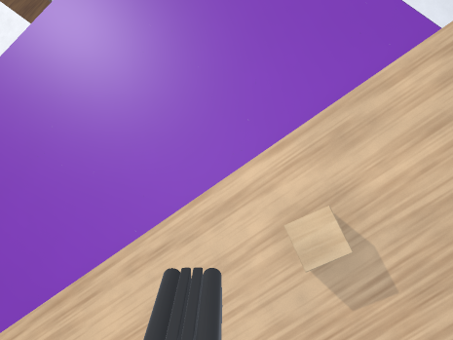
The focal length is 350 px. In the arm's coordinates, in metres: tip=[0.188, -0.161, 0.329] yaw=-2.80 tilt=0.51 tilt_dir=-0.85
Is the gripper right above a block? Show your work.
Block: at (318, 239)
Going straight down, the gripper lands at: (276, 241)
Gap right in the image ≈ 0.037 m
Gap up in the image ≈ 0.004 m
Image right, in the arm's axes = (cos(yaw), sin(yaw)) = (cos(-2.80), sin(-2.80)) = (-0.942, -0.335)
Image up, in the arm's axes = (-sin(yaw), cos(yaw)) = (0.335, -0.942)
Move = gap right · image right + gap up · image up = 0.037 · (-0.942, -0.335) + 0.004 · (0.335, -0.942) = (-0.034, -0.016) m
New position = tip + move = (0.188, -0.161) + (-0.034, -0.016) = (0.154, -0.177) m
Distance to move = √((-0.034)² + (-0.016)²) = 0.038 m
Lined up (within 0.02 m)? 0.038 ≥ 0.02, so no
